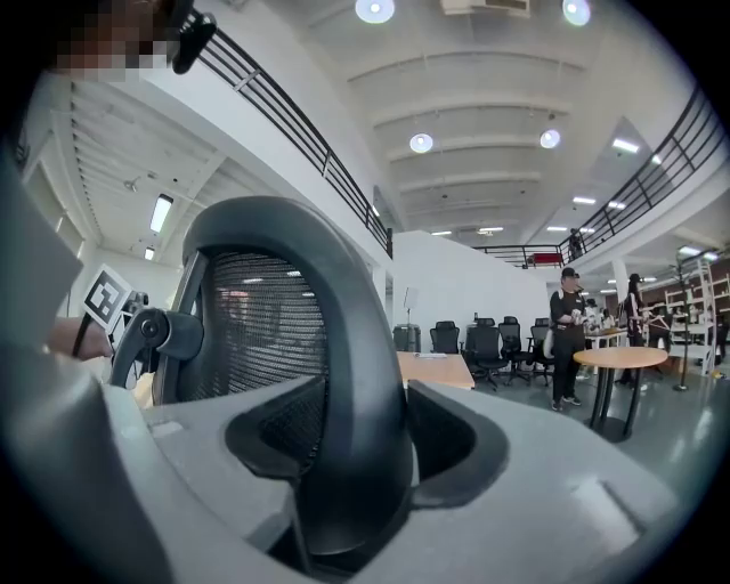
- Could you work out the distance between the spot at pixel (422,161) and the spot at pixel (398,172) in feet? Round it.
- 3 feet.
- depth of the spot at pixel (408,248)
Measure in feet. Round it.
- 14 feet.
- Who's farther from the camera here, the spot at pixel (422,161) or the spot at pixel (453,265)?
- The spot at pixel (422,161).
- Depth estimate for the spot at pixel (444,138), please. Measure in feet. Round it.
- 12 feet.
- Is the spot at pixel (302,187) less than 2.1 feet away from where the picture was taken? Yes or no?
- No.
- What's the range from the camera to the spot at pixel (476,361) in feet? Round it.
- 8 feet.
- Give the depth of the spot at pixel (398,172) relative to the camera. Measure in feet. Round it.
- 17 feet.
